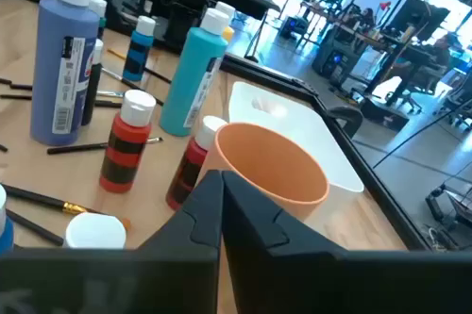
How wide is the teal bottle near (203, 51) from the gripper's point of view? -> ~1.7 inches
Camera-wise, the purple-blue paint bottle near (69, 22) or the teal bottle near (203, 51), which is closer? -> the purple-blue paint bottle
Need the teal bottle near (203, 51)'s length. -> ~6.5 inches
